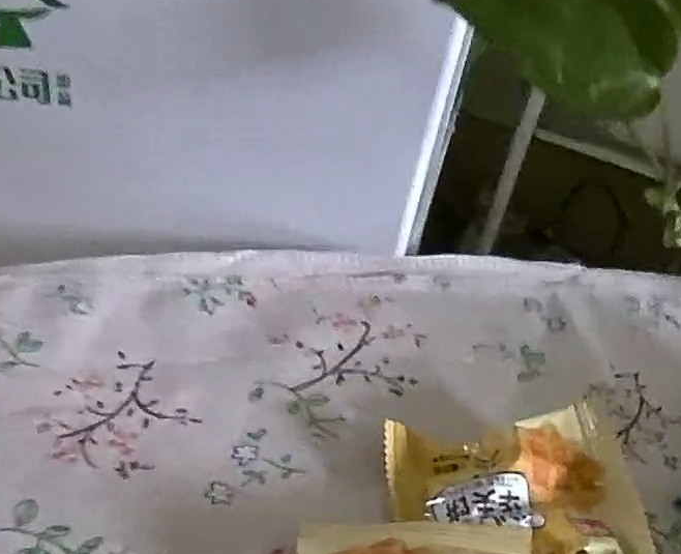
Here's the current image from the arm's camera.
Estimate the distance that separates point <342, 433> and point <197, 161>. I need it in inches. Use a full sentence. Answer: The distance of point <342, 433> from point <197, 161> is about 5.4 inches.
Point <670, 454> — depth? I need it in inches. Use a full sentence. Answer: The estimated depth of point <670, 454> from the camera is 10.8 inches.
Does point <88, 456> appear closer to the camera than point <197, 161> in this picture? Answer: Yes
